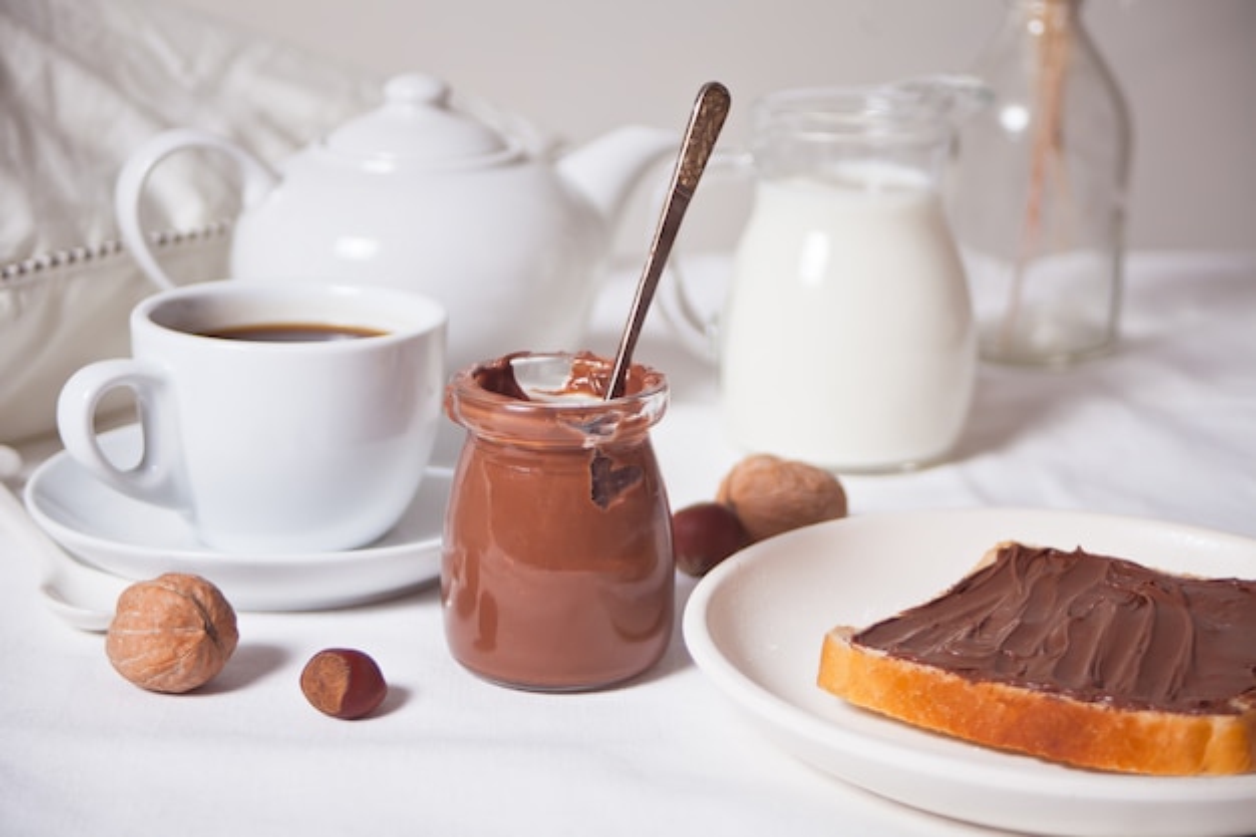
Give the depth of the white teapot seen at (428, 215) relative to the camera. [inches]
approximately 34.9 inches

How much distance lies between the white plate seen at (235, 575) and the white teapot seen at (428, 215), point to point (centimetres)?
approximately 20.8 centimetres

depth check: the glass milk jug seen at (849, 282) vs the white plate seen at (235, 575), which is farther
the glass milk jug

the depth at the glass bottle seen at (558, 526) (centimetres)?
approximately 67.3 centimetres

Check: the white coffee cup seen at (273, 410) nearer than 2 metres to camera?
yes

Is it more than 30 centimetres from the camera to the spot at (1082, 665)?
yes

